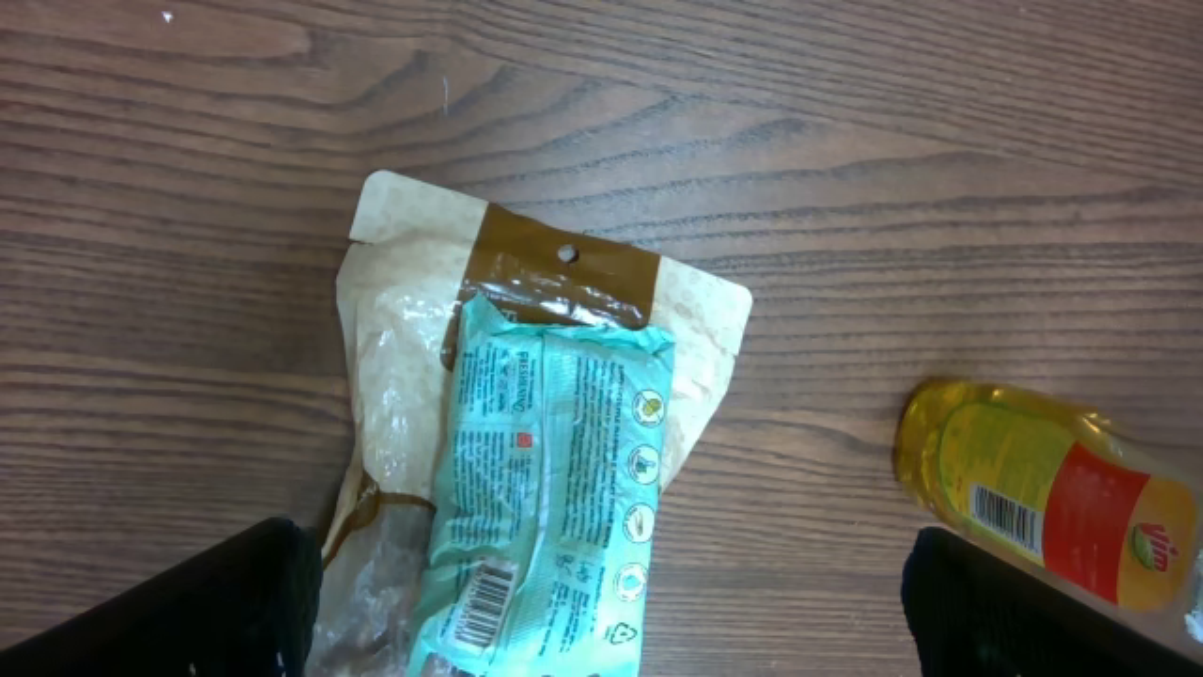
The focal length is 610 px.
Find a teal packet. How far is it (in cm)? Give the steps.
Position in the image: (529, 612)
Edges: (435, 484), (654, 510)
Apparent size = √((654 - 435)² + (510 - 484)²) = 221 px
Physical size ≈ 7.3 cm
Distance = focal length × physical size / apparent size = 610 × 7.3 / 221 = 20.1 cm
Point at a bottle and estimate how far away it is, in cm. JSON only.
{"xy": [1017, 463], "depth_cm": 22.2}
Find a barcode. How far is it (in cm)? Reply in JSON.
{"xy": [1012, 519], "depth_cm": 22.3}
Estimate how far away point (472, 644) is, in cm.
19.2
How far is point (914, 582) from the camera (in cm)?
9.3
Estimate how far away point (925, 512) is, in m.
0.28
